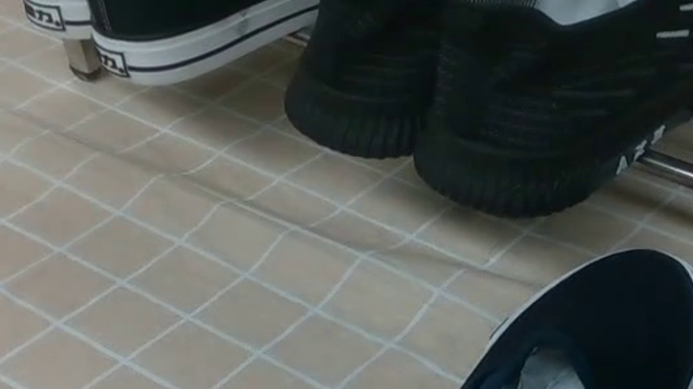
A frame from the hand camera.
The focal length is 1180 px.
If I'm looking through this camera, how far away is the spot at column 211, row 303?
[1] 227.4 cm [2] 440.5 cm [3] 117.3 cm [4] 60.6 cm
4
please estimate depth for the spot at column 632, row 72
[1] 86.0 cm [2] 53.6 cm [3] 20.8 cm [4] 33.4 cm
2
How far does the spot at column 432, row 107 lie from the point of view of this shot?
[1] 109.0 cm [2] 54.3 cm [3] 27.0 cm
2
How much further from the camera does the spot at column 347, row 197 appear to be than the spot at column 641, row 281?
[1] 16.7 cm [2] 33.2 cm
1
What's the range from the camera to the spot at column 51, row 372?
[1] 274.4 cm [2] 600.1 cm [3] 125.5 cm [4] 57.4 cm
4
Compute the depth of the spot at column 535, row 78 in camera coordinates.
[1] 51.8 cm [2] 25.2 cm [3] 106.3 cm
1
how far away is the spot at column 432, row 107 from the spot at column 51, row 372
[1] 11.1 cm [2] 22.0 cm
2
